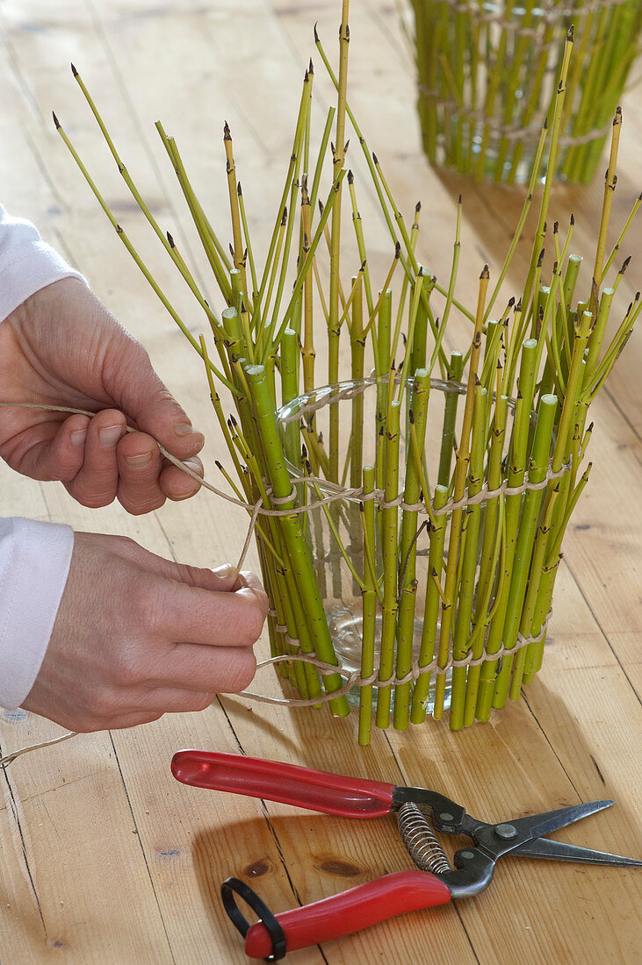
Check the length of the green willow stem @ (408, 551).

14.3 centimetres.

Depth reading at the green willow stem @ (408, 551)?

62.2 centimetres.

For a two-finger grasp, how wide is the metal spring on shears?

1.2 centimetres.

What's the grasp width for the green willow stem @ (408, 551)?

0.6 centimetres.

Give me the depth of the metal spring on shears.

61.2 centimetres.

